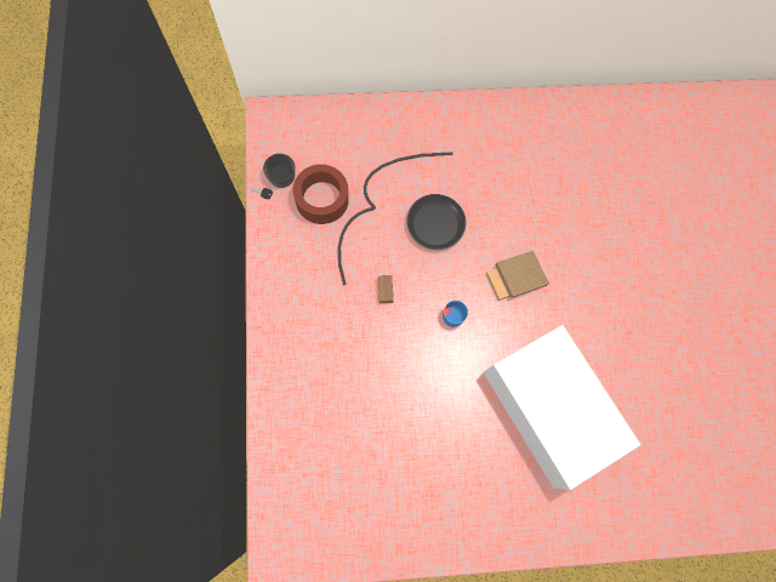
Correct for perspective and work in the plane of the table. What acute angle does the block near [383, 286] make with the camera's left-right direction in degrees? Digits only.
86
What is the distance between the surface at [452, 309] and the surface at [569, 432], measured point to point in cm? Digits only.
31
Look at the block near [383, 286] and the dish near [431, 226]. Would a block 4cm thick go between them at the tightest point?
Yep.
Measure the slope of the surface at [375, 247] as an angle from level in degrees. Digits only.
0
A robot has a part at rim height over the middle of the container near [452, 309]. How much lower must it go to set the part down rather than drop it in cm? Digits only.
4
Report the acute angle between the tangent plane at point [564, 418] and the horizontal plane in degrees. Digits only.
0
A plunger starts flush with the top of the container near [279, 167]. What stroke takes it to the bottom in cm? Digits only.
3
